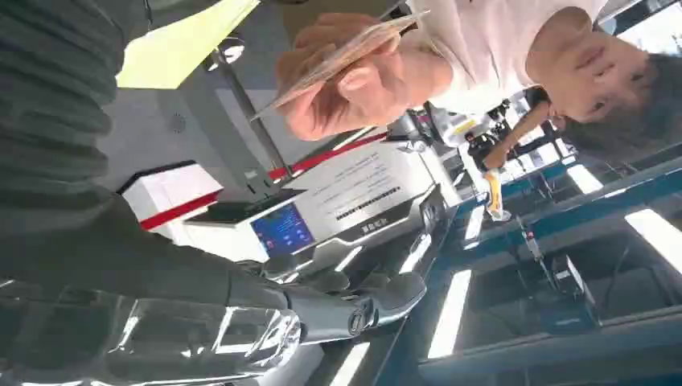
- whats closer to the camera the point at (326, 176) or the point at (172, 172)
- The point at (172, 172), it seems.
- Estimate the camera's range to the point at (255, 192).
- It's roughly 5.1 ft from the lens.
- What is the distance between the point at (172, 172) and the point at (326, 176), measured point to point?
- approx 18.8 ft
